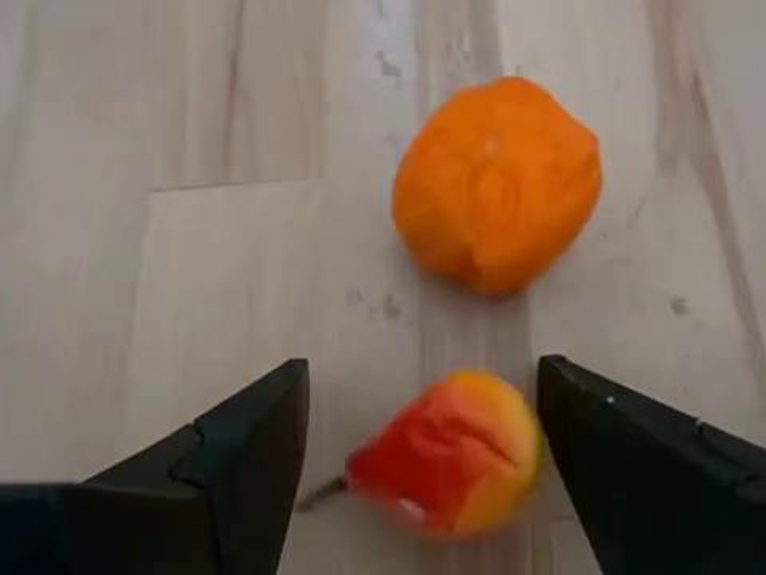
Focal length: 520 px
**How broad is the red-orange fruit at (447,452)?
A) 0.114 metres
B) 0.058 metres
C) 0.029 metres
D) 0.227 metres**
C) 0.029 metres

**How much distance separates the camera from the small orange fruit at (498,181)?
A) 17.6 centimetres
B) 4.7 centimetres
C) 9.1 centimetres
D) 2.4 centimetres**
C) 9.1 centimetres

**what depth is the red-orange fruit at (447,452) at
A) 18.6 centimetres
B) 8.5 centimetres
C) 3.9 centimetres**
B) 8.5 centimetres

